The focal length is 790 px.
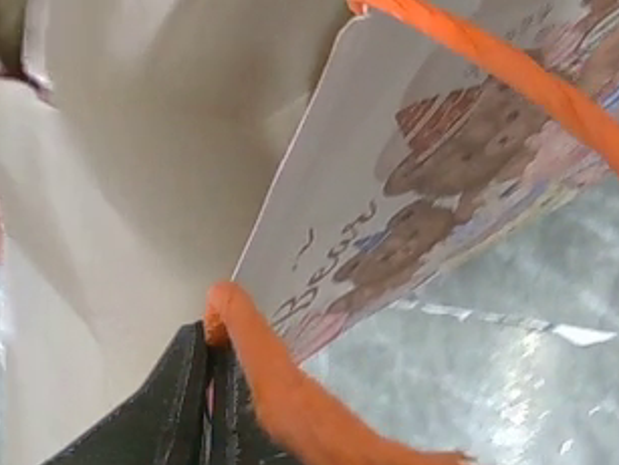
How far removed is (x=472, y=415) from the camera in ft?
1.28

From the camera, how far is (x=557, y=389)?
37.4cm

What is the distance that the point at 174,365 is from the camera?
119mm

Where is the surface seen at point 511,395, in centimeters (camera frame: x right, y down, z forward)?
(9.6, 7.8, 38.3)

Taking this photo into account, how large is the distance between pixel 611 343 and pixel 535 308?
3.6 cm

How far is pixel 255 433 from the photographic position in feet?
0.30

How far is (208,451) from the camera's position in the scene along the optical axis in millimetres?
89

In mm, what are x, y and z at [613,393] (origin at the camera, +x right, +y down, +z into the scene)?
(137, 73, 364)

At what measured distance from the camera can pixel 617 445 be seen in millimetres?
363

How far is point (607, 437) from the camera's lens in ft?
1.20

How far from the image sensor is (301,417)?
3.93 inches

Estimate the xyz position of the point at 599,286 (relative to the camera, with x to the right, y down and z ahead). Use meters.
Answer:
(0.131, 0.025, 0.367)

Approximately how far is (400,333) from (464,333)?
0.03m

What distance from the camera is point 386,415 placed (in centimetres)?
40.9
